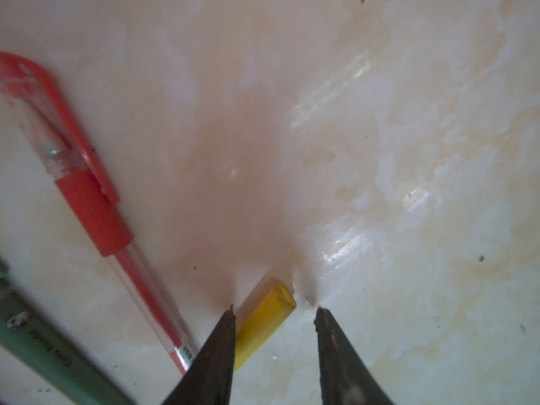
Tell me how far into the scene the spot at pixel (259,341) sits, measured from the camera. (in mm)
99 millimeters

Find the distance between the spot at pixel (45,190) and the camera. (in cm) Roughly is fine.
9 centimeters

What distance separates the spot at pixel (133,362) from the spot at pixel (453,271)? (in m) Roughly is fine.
0.15 meters

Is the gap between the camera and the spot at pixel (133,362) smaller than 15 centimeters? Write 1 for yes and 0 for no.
1

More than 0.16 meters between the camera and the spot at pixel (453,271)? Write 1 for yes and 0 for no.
0

